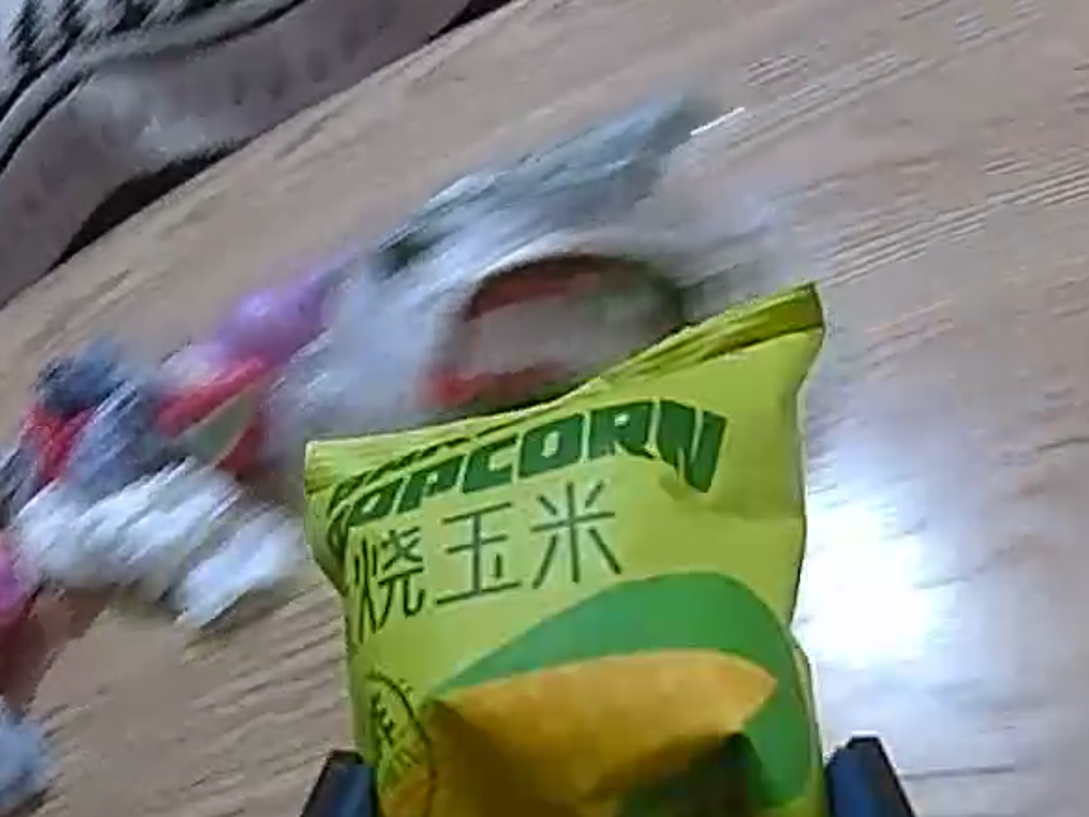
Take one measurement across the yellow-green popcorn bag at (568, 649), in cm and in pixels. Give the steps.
Actual size: about 5.0 cm
Endpoints: (351, 672), (789, 627)
Apparent size = sqrt((789 - 351)^2 + (672 - 627)^2) = 440 px
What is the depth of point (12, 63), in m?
0.835
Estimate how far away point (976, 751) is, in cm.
22.1
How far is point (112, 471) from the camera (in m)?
0.371
